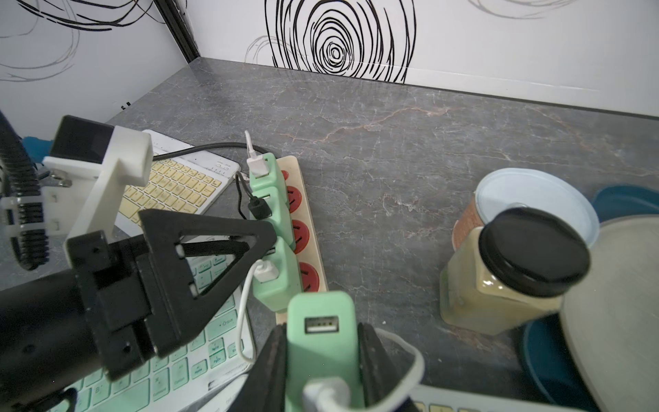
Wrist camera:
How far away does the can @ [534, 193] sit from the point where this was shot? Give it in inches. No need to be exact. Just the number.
7
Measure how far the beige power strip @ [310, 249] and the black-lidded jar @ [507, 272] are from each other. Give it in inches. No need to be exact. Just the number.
6
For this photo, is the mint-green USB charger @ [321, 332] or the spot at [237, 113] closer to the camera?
mint-green USB charger @ [321, 332]
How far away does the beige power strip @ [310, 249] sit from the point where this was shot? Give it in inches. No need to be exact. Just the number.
9
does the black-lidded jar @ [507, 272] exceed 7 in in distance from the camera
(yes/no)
No.
